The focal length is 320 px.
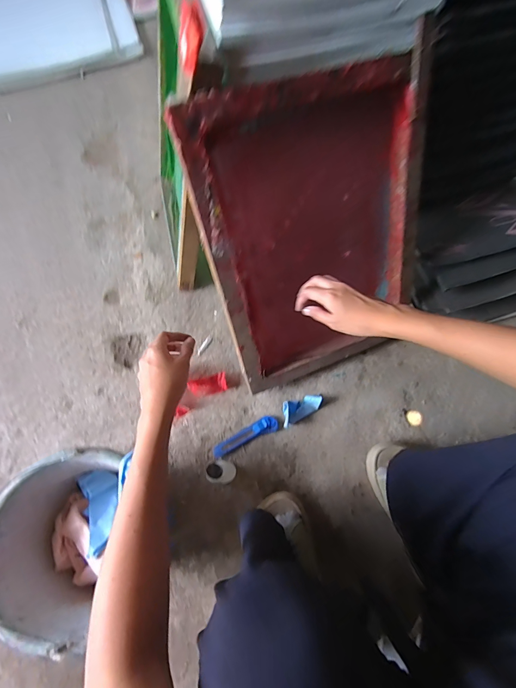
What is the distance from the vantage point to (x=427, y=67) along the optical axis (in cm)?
43.3

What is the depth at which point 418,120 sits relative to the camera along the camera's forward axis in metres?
0.46

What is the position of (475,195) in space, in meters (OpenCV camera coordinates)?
(0.455, -0.310, 0.674)

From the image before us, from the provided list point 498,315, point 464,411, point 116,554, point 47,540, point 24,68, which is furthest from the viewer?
point 24,68

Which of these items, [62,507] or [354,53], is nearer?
[354,53]

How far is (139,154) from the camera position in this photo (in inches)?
36.91

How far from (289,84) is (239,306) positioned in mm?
292

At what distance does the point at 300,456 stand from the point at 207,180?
49.6 centimetres

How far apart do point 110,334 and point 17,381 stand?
0.21m

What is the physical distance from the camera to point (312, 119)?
42.9cm

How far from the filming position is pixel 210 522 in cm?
58.5

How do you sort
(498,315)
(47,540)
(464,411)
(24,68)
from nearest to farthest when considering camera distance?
(47,540)
(464,411)
(498,315)
(24,68)

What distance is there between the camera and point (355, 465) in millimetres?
613

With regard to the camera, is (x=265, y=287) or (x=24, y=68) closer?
(x=265, y=287)

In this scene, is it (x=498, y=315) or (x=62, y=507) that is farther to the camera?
(x=498, y=315)

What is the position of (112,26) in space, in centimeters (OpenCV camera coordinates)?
(-53.1, -115.5, 117.6)

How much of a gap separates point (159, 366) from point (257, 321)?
25.2 cm

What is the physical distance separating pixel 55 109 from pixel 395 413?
4.418 ft

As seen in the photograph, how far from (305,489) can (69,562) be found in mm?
408

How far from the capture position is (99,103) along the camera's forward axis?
103.4cm

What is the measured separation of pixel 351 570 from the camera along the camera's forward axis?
54.1 cm

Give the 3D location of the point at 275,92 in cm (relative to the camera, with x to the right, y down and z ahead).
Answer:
(2.1, -30.5, 39.1)

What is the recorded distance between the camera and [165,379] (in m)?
0.36
